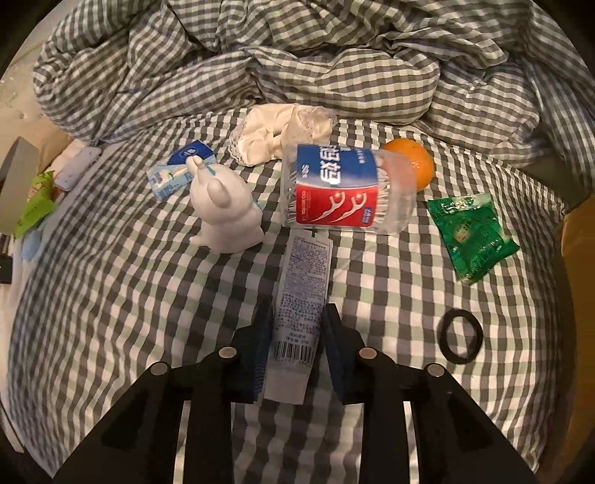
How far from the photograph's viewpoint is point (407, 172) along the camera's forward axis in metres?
0.132

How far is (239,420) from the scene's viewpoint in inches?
4.13

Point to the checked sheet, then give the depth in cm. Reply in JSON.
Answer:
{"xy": [122, 298], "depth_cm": 14.2}

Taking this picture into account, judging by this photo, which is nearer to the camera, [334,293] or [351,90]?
[334,293]

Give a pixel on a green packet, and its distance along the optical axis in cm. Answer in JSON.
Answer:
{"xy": [470, 235], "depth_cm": 14.6}

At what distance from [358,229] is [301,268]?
0.152ft

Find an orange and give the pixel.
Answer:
[416,164]

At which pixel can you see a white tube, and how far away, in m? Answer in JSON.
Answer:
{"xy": [299, 313], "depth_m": 0.124}

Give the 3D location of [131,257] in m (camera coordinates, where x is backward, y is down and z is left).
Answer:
(-0.162, 0.006, 0.144)

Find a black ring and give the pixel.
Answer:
(459, 337)

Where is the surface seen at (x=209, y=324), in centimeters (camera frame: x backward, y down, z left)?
(-13.2, 4.7, 5.5)

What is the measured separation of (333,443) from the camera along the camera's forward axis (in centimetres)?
9.3

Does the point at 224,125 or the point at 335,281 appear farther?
the point at 224,125

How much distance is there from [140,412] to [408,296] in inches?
6.17

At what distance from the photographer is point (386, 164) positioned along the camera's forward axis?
0.432 ft

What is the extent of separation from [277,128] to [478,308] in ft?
0.766

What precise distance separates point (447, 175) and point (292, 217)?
18.8 cm

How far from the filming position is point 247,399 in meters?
0.060

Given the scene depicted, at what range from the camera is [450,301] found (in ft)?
0.450

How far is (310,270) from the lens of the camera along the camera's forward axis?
14.2cm

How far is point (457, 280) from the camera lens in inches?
5.71

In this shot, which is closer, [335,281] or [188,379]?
[188,379]
